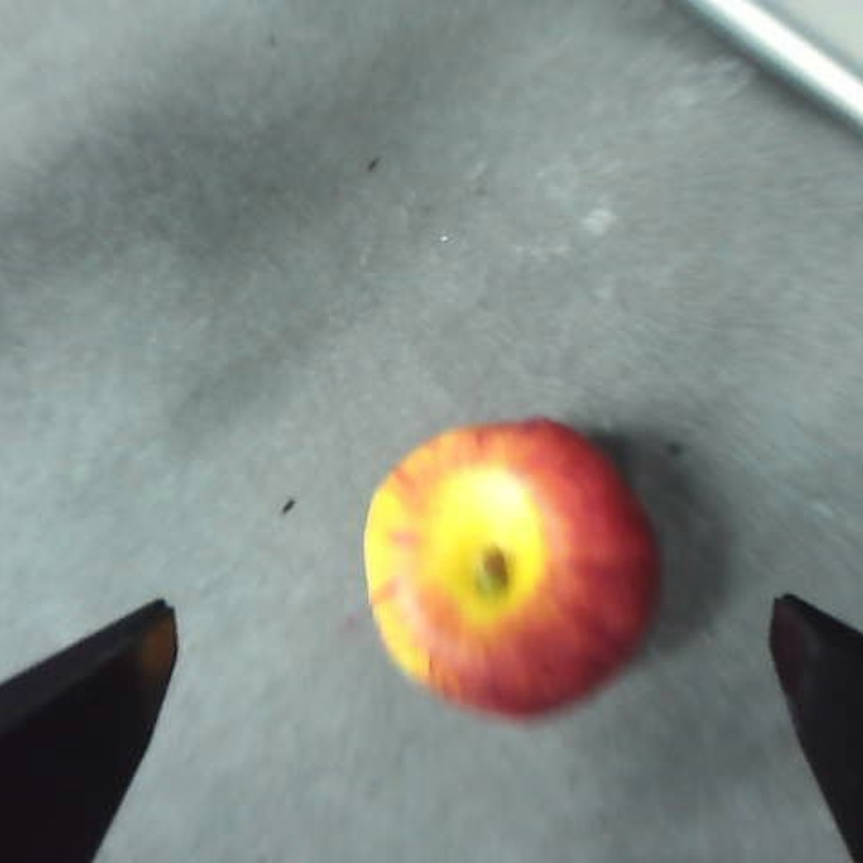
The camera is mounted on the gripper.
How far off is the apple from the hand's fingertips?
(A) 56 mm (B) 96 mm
A
